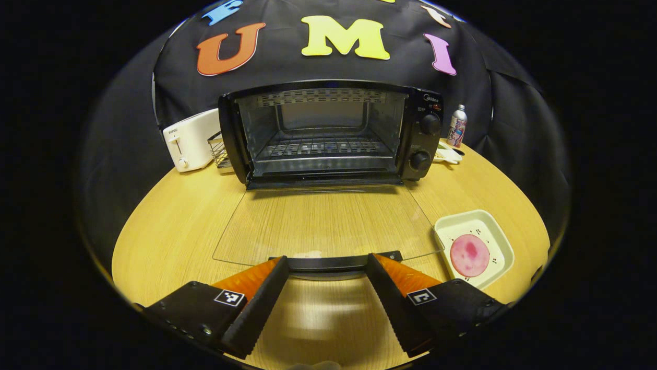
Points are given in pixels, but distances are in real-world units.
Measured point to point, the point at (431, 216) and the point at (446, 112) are 25.7 inches apart.
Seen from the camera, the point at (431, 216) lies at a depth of 8.3 inches.
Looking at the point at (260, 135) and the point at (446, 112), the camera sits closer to the point at (260, 135).
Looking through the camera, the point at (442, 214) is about 8.4 inches away.
